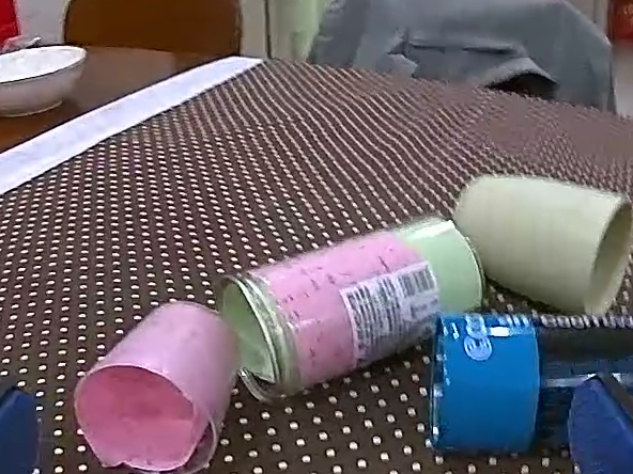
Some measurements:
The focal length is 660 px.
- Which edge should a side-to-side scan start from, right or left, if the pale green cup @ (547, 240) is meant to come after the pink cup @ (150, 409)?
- Left
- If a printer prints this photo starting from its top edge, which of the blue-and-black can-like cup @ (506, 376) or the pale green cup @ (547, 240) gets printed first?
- The pale green cup
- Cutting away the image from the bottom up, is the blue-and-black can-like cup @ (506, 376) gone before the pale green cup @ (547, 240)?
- Yes
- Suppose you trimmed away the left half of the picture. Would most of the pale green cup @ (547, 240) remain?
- Yes
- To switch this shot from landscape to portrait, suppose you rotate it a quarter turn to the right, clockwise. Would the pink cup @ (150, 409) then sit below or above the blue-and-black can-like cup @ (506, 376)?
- Above
